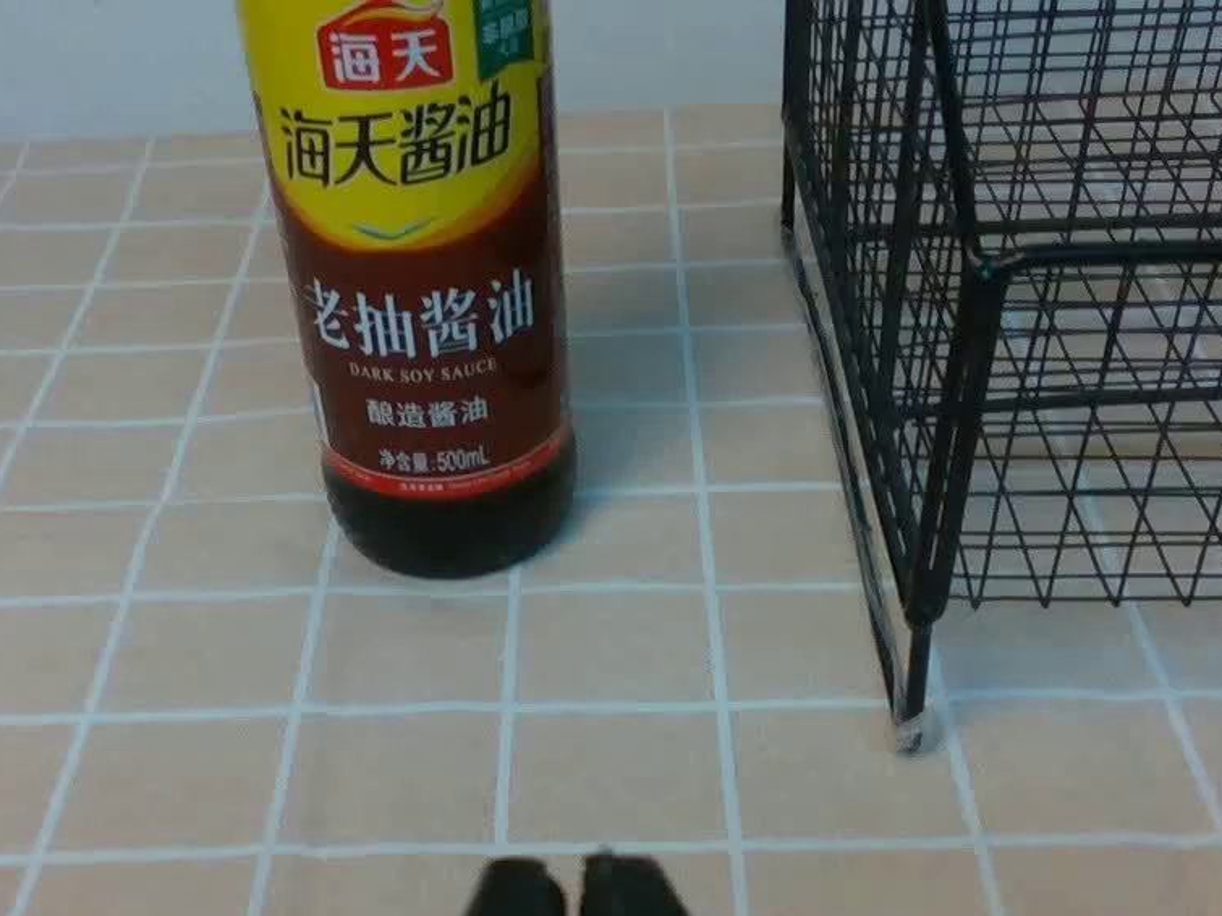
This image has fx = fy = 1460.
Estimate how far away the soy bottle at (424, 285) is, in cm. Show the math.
True size ≈ 6.1 cm
Endpoints: (292, 293), (562, 278)
Apparent size = √((562 − 292)² + (293 − 278)²) = 270 px
Distance from the camera = focal length × true size ÷ apparent size = 1460 × 6.1 ÷ 270 = 33.0 cm
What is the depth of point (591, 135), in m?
0.550
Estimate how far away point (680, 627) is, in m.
0.351
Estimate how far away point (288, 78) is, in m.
0.285
